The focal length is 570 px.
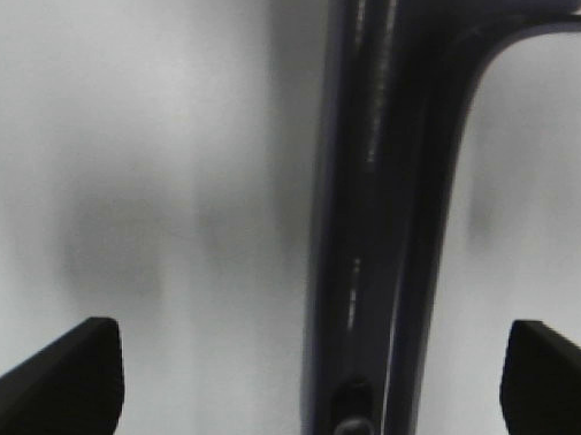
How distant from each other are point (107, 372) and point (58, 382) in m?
0.018

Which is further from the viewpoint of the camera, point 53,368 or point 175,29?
point 175,29

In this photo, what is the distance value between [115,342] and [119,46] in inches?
2.81

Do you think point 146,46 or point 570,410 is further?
point 146,46

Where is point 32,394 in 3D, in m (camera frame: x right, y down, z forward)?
(-0.039, 0.026, 0.088)

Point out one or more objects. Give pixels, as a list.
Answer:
- handle (382, 249)

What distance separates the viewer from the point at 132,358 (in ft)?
0.569

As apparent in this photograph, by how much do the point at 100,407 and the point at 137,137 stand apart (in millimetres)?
70

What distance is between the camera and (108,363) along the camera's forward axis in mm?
112

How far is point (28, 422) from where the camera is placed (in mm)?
84

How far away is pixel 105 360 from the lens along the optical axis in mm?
110

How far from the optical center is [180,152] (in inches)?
5.98

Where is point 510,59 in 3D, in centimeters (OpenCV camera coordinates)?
(5.7, -4.1, 14.6)

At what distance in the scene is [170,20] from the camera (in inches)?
5.43

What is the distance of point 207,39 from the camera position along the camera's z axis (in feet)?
0.462

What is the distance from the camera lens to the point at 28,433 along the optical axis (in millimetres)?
84
